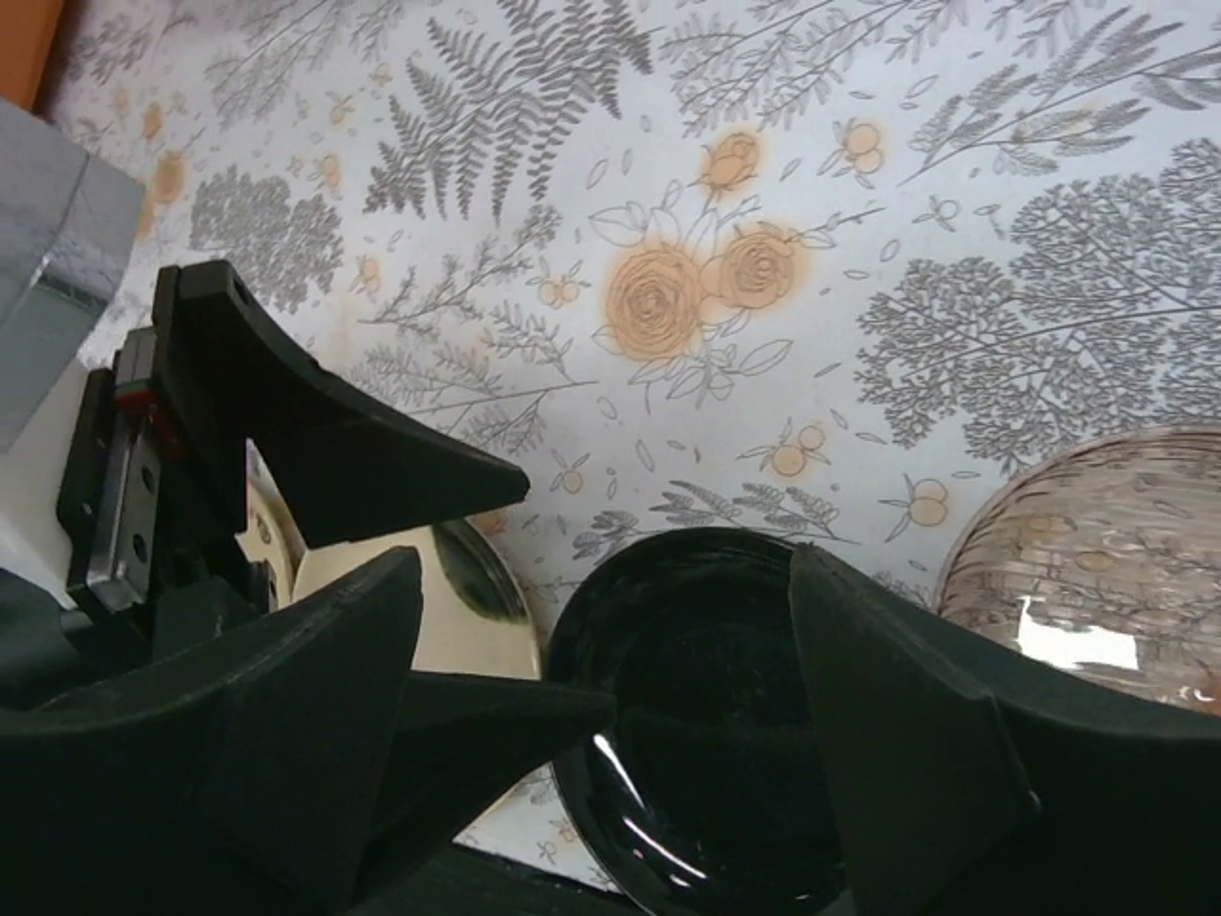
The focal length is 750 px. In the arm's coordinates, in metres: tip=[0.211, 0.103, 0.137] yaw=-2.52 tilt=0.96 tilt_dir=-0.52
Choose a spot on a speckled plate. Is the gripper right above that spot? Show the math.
Speckled plate: at (1088, 567)
Spot straight below the gripper: (797, 511)
Offset right in the picture ≈ 0.085 m
Offset up in the picture ≈ -0.012 m
Picture right, in the arm's axes = (cos(yaw), sin(yaw)) = (cos(-2.52), sin(-2.52)) = (-0.813, -0.582)
Picture up, in the arm's axes = (-sin(yaw), cos(yaw)) = (0.582, -0.813)
Move = offset right × picture right + offset up × picture up = 0.085 × (-0.813, -0.582) + (-0.012) × (0.582, -0.813) = (-0.076, -0.040) m
Target = tip + move = (0.211, 0.103) + (-0.076, -0.040) = (0.135, 0.063) m
Length of the move = √((-0.076)² + (-0.040)²) = 0.086 m
Lined up (within 0.02 m)? 0.086 ≥ 0.02, so no
